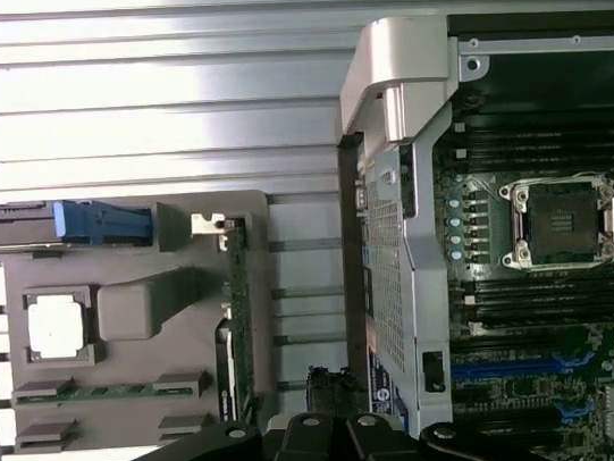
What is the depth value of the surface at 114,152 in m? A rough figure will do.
Roughly 0.38 metres.
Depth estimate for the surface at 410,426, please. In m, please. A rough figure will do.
Roughly 0.23 metres.
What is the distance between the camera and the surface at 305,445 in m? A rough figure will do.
Roughly 0.09 metres.
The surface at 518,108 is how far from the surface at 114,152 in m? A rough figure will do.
Roughly 0.33 metres.
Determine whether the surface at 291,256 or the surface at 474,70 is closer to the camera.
The surface at 474,70.
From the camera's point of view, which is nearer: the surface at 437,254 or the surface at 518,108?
The surface at 437,254.
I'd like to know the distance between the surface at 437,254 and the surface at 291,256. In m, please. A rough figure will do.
Roughly 0.18 metres.
